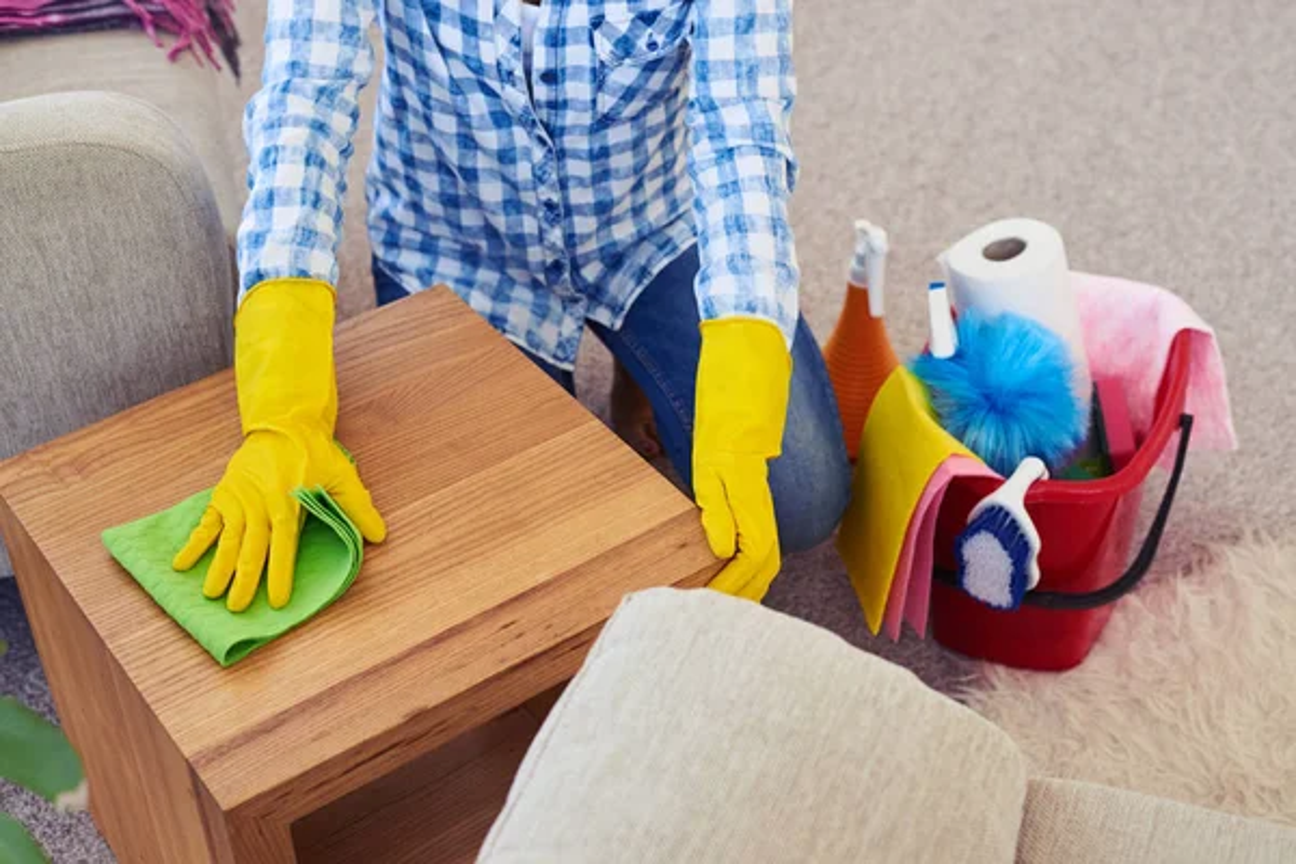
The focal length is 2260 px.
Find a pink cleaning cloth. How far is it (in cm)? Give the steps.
Position in the image: (1148, 351)
Edge pixels: (1081, 273), (1236, 448)
Size in the image = √((1236 − 1081)² + (448 − 273)²) = 234 px
Real size ≈ 22.8 cm
Distance = focal length × real size / size in the image = 2260 × 22.8 / 234 = 220.2 cm
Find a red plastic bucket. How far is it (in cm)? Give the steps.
Position in the image: (1065, 549)
Edge pixels: (966, 653), (1191, 355)
Size in the image = √((1191 − 966)² + (653 − 355)²) = 373 px
Real size ≈ 35.0 cm
Distance = focal length × real size / size in the image = 2260 × 35.0 / 373 = 212.1 cm
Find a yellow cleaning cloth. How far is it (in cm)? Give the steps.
Position in the image: (891, 487)
Edge pixels: (869, 627), (912, 374)
Size in the image = √((912 − 869)² + (627 − 374)²) = 257 px
Real size ≈ 24.0 cm
Distance = focal length × real size / size in the image = 2260 × 24.0 / 257 = 211.1 cm
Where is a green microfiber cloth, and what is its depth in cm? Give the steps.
Position in the image: (260, 618)
Edge pixels: (132, 575), (359, 571)
Size in the image = √((359 − 132)² + (575 − 571)²) = 227 px
Real size ≈ 17.5 cm
Distance = focal length × real size / size in the image = 2260 × 17.5 / 227 = 174.2 cm
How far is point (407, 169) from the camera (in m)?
2.157
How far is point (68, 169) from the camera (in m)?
1.927
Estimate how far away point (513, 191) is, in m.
2.114
